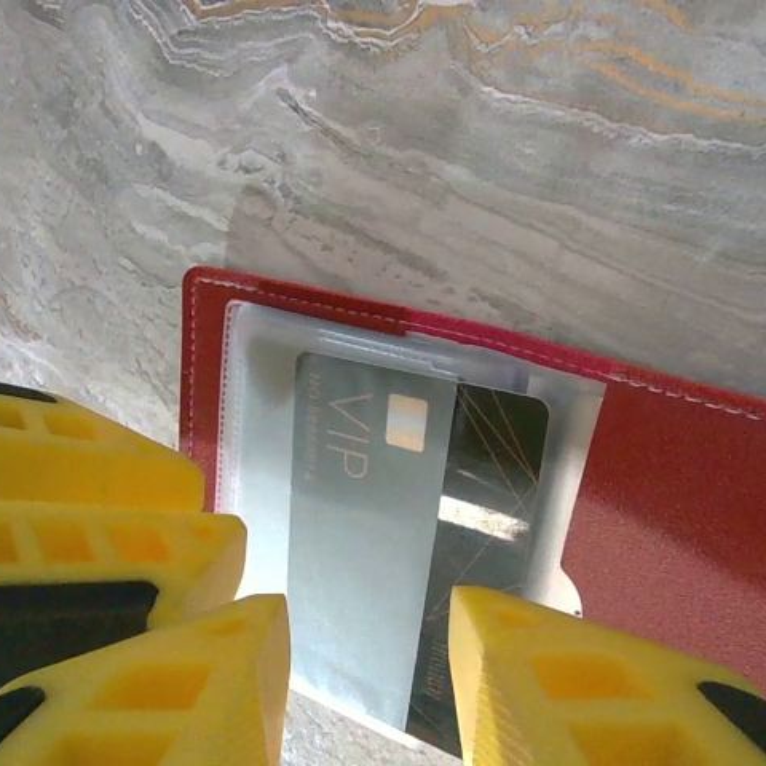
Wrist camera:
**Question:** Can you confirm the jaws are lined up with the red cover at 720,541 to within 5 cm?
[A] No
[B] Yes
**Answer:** A

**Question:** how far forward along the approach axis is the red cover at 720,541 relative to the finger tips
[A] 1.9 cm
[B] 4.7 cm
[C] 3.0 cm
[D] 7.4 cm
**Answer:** A

